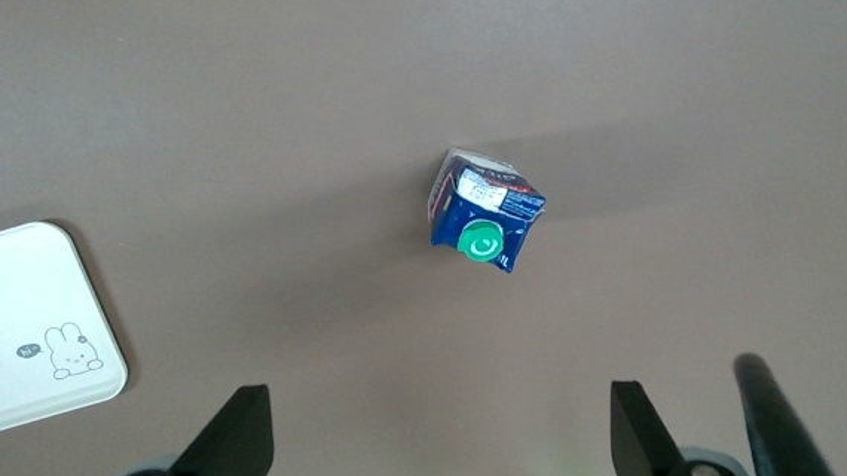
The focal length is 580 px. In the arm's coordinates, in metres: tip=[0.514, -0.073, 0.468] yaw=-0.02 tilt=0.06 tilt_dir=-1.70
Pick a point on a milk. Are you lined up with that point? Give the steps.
Milk: at (485, 213)
Where the gripper would land: (463, 198)
Offset right in the image ≈ 0.016 m
Offset up in the image ≈ -0.012 m
Image right, in the arm's axes = (cos(yaw), sin(yaw)) = (cos(-0.02), sin(-0.02)) = (1.000, -0.020)
Image up, in the arm's axes = (-sin(yaw), cos(yaw)) = (0.020, 1.000)
Move = offset right × image right + offset up × image up = 0.016 × (1.000, -0.020) + (-0.012) × (0.020, 1.000) = (0.016, -0.012) m
Goal = tip + move = (0.514, -0.073) + (0.016, -0.012) = (0.530, -0.085) m
Distance to move = √(0.016² + (-0.012)²) = 0.02000 m
Lined up (within 0.02 m)? 0.02000 ≥ 0.02, so no
